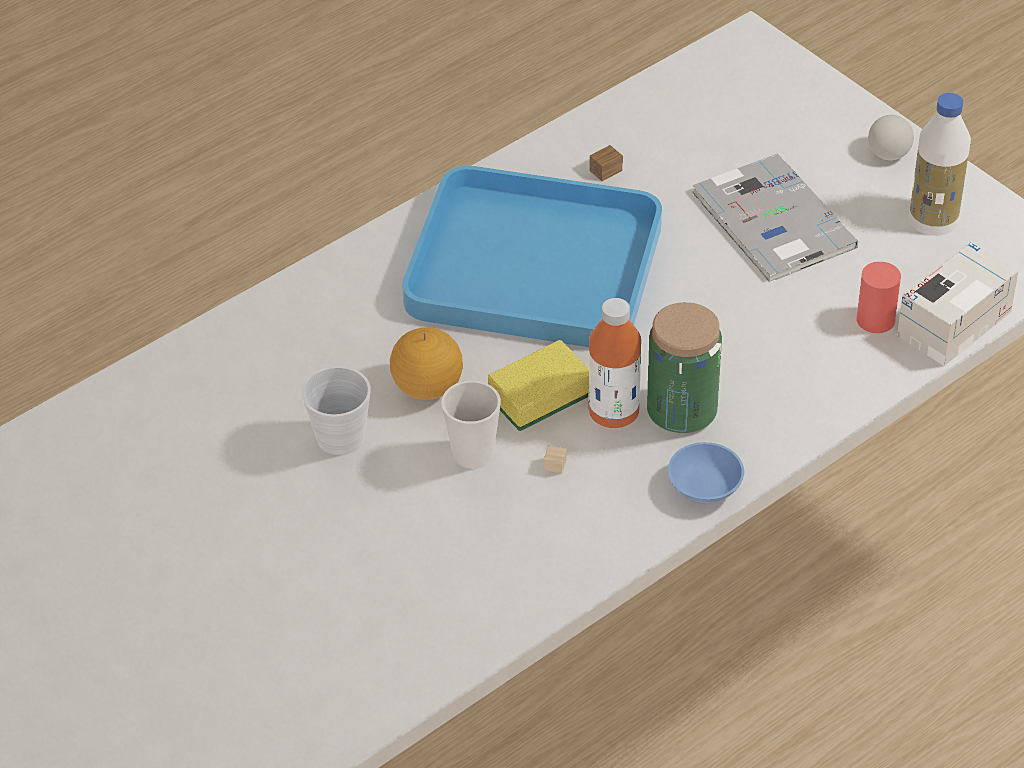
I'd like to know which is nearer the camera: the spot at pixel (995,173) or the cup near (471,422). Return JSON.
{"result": "cup near (471,422)"}

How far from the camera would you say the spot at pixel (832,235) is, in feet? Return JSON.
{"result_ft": 10.0}

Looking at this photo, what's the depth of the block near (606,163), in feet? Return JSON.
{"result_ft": 10.3}

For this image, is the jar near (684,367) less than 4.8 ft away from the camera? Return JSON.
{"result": false}

